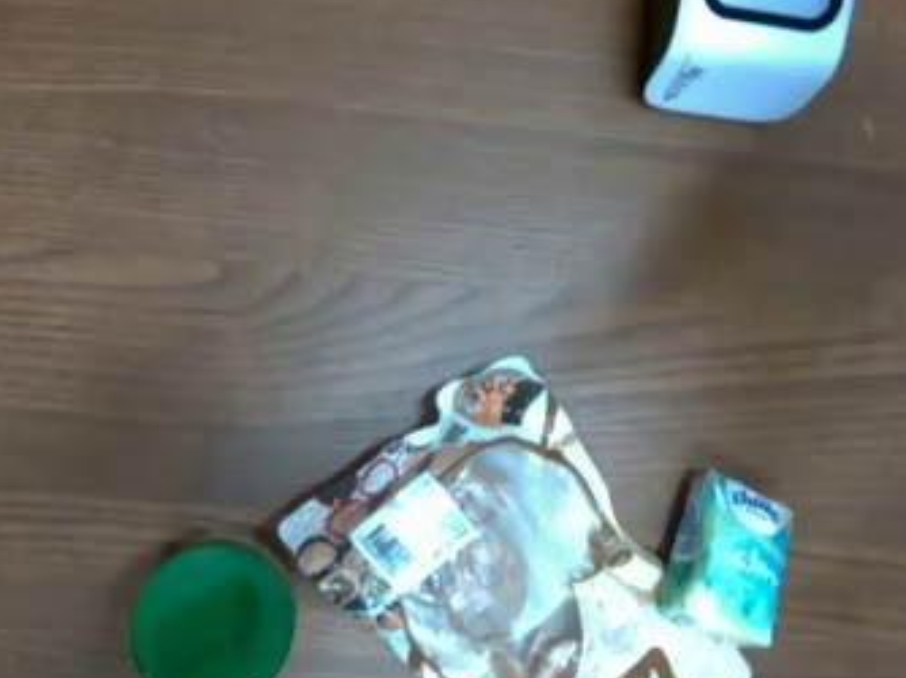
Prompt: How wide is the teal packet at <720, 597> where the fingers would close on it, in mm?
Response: 54

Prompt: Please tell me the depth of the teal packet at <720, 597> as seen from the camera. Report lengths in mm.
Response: 423

